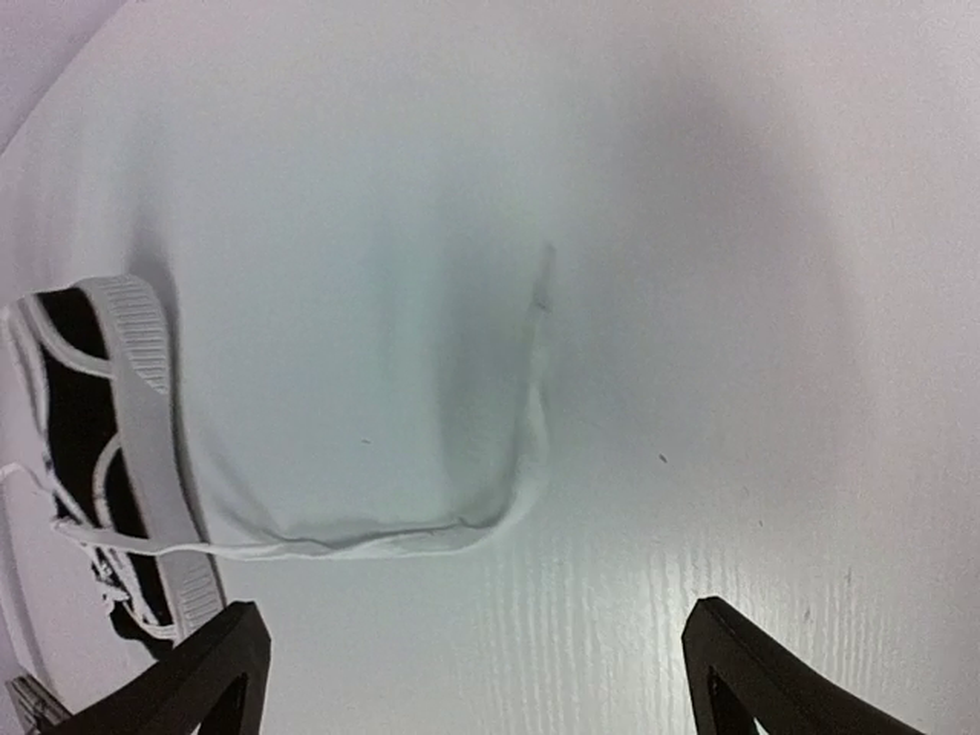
[request] Left of the end effector or right of it, where's the sneaker at pixel [89, 348]?
[reply] left
[request] In the gripper frame, how far must I translate up or down so I'm aligned with the sneaker at pixel [89, 348]? (Unit: metres)
[reply] 0.005 meters up
